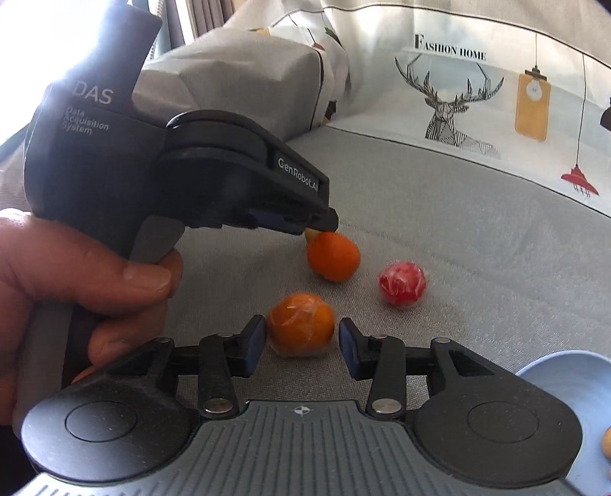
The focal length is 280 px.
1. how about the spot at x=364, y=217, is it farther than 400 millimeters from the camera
Nope.
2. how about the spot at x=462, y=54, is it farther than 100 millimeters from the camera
Yep.
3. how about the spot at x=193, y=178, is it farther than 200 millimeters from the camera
Nope.
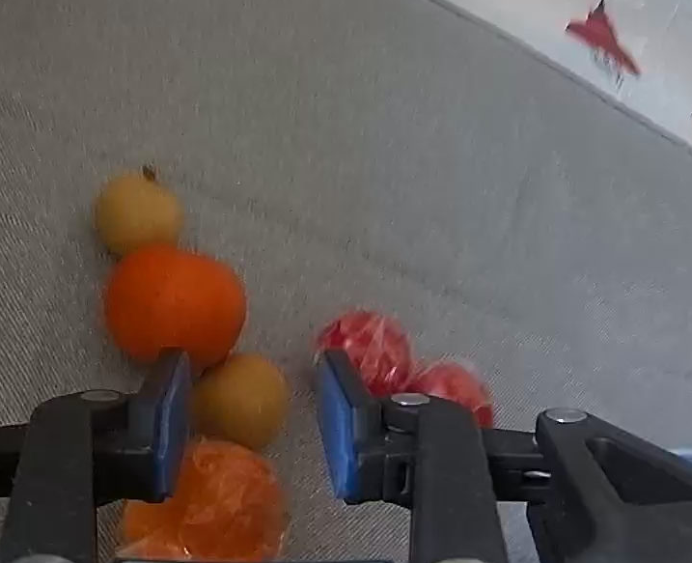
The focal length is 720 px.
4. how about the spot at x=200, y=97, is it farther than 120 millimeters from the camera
Yep.
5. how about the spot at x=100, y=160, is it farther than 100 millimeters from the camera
Yep.
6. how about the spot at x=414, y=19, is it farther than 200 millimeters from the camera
Yep.
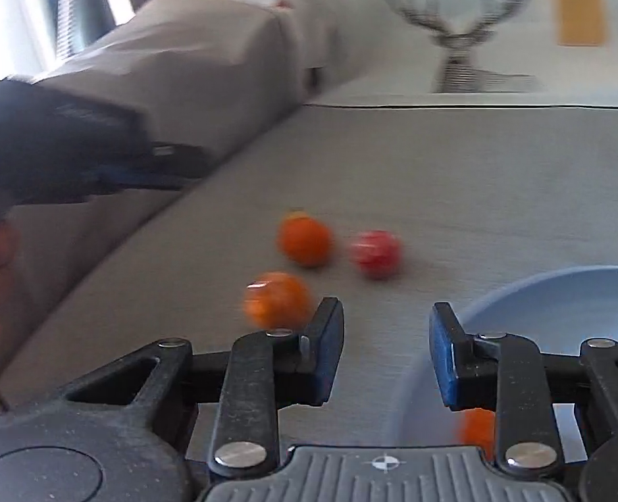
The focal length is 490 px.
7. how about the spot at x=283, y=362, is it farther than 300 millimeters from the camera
Nope.
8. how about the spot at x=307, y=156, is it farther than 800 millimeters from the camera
Nope.
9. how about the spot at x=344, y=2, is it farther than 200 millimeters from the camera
Yep.
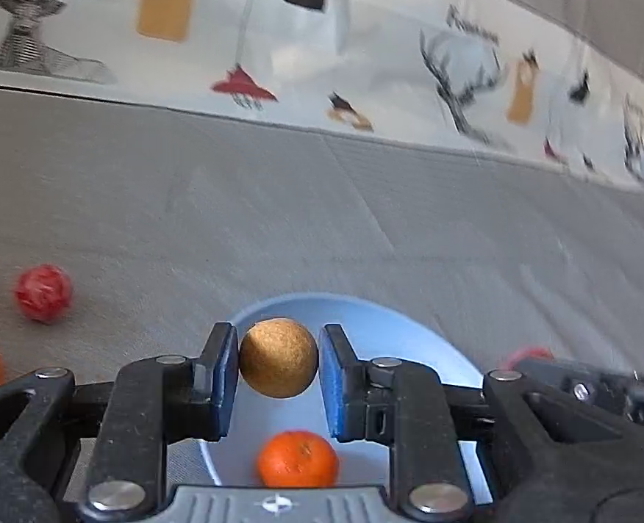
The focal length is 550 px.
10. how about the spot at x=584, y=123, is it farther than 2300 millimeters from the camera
Nope.
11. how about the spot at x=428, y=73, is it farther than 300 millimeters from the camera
Yep.
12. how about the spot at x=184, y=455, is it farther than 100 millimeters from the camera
Yep.
